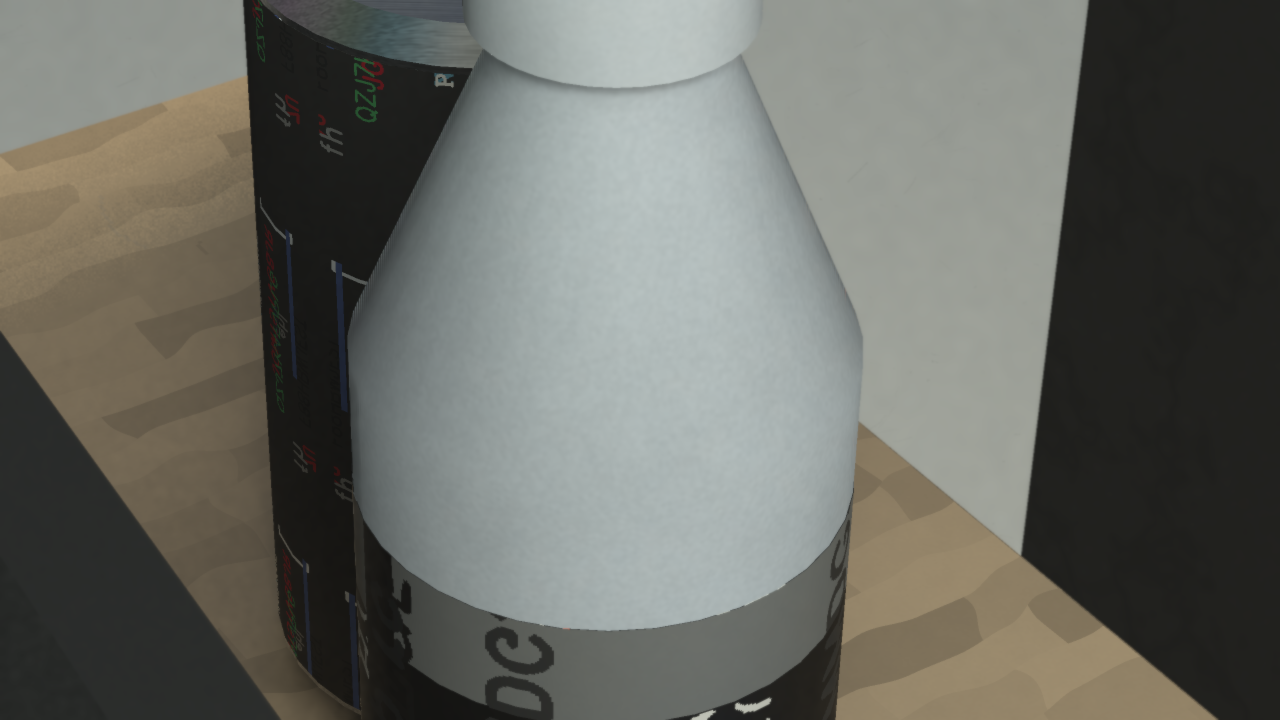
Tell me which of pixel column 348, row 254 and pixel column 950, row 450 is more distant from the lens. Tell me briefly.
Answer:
I'd go with pixel column 950, row 450.
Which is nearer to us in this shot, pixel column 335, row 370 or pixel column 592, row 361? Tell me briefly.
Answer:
Pixel column 592, row 361 is in front.
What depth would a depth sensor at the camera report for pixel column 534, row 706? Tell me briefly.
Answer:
Maybe 0.337 metres.
